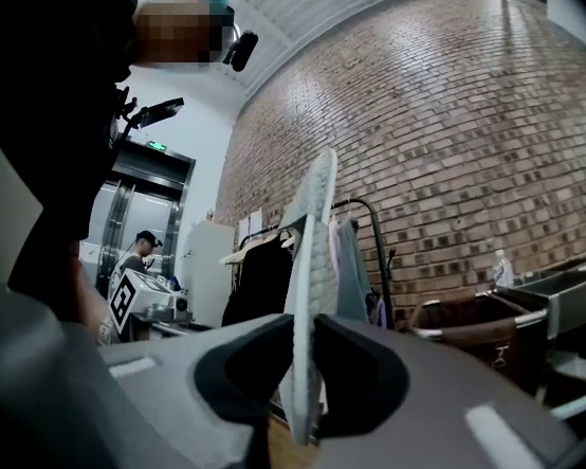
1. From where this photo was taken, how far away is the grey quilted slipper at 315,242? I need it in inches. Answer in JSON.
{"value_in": 4.6}
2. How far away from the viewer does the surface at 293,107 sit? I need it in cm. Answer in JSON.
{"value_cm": 162.8}
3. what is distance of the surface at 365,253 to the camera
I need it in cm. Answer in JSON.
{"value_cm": 78.5}
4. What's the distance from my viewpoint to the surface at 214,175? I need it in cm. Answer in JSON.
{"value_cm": 278.8}
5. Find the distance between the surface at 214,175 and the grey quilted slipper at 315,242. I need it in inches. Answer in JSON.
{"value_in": 128.5}
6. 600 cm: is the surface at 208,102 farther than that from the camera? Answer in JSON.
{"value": false}
